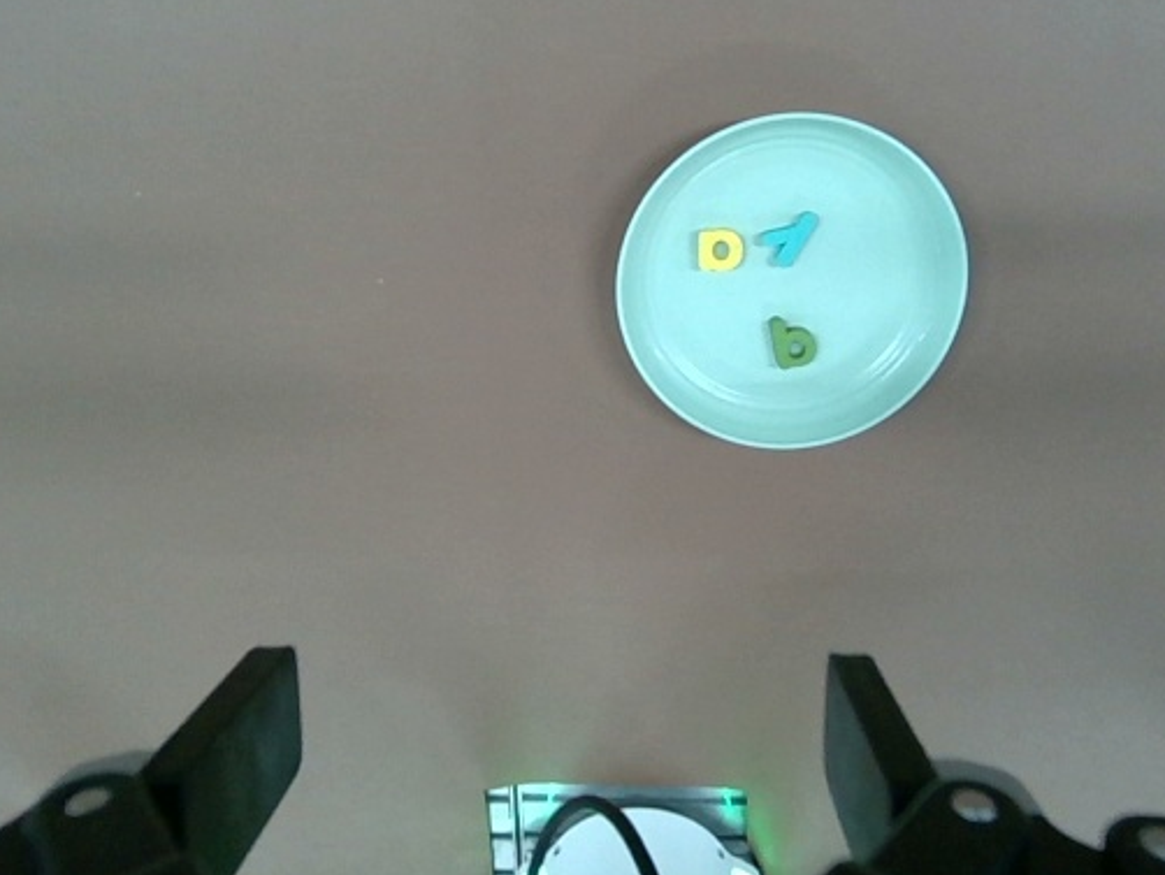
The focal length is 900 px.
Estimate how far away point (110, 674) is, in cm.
63.9
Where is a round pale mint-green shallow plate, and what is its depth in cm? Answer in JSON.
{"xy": [792, 349], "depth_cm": 53.5}
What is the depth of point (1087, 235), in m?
0.51
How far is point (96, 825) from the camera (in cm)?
9.9
